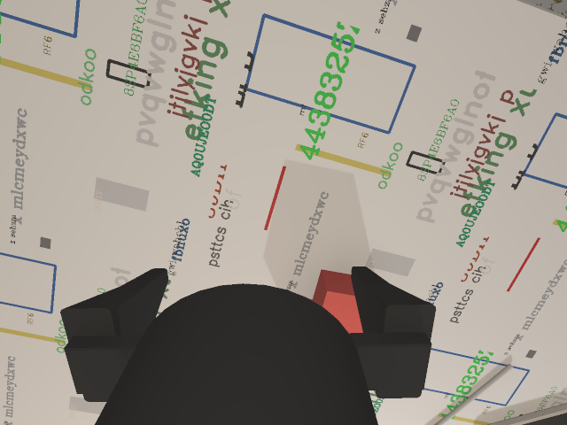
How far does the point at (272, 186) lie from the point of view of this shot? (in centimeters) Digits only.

24.8

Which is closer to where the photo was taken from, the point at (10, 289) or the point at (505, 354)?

point at (10, 289)

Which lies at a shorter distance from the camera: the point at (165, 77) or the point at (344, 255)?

point at (165, 77)

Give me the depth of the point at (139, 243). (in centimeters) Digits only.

26.0

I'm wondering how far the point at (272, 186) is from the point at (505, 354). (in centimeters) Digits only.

25.5

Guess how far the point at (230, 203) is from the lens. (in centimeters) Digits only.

25.2

